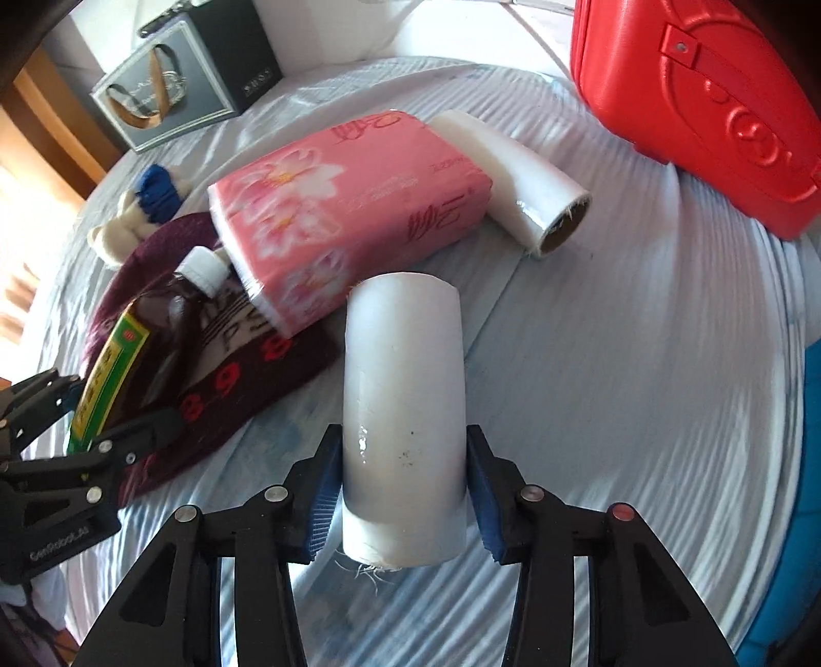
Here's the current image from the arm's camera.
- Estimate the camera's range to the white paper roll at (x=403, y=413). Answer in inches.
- That's 4 in.
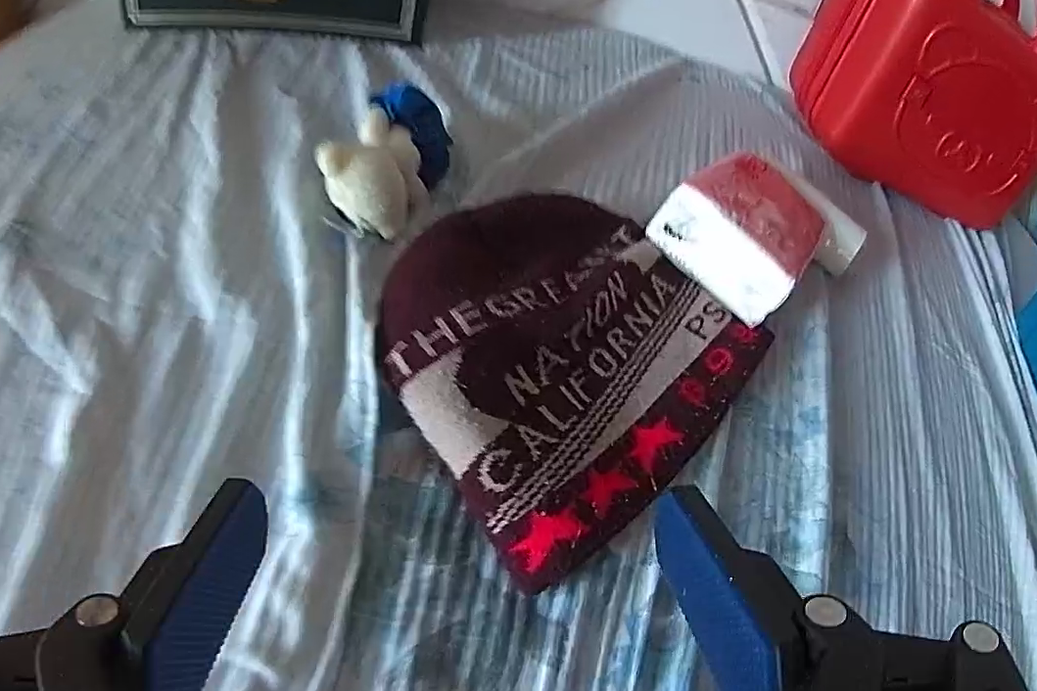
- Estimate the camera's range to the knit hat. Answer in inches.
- That's 11 in.
